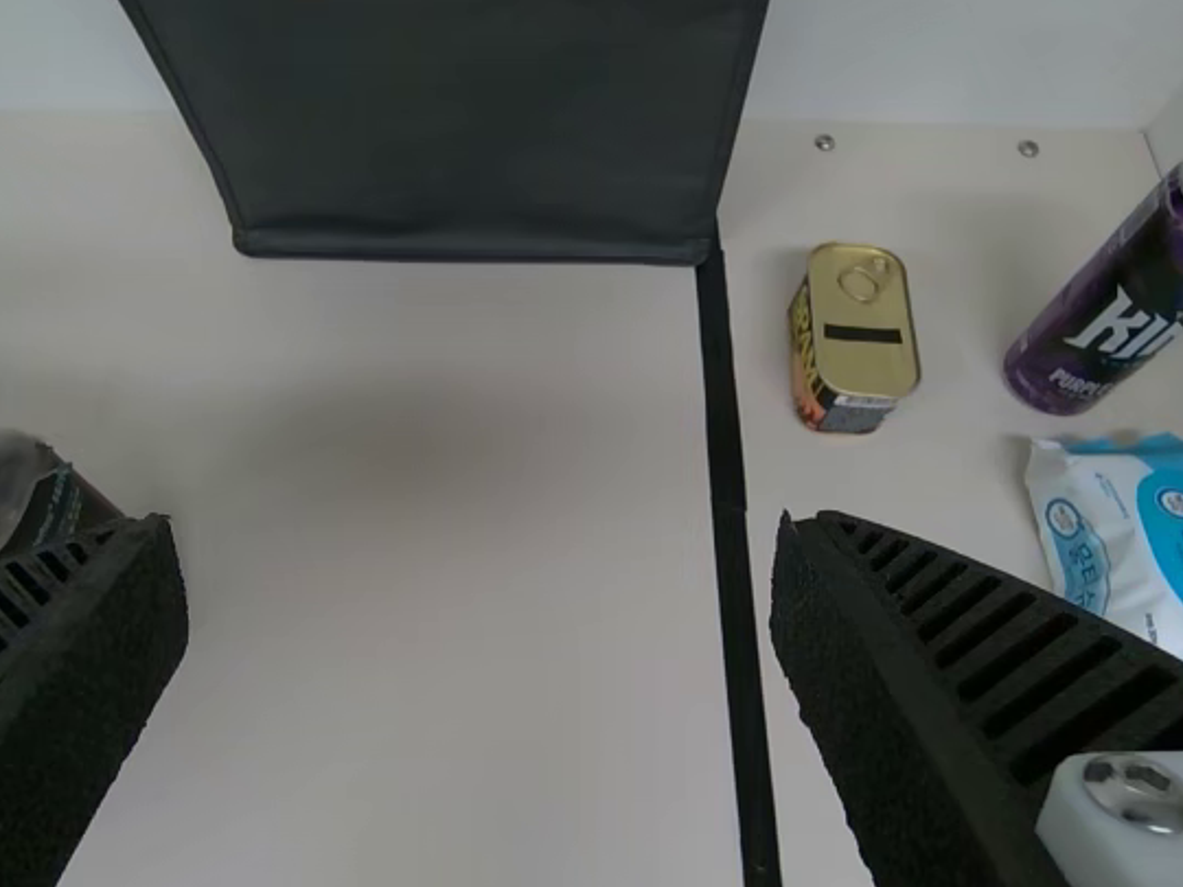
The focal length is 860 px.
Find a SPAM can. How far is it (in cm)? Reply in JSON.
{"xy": [853, 320], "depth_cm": 46.9}
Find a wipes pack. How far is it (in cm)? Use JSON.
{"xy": [1135, 517], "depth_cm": 41.6}
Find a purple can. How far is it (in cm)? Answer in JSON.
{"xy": [1164, 270], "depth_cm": 39.1}
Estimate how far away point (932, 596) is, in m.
0.094
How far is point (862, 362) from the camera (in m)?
0.457
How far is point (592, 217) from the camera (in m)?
0.513
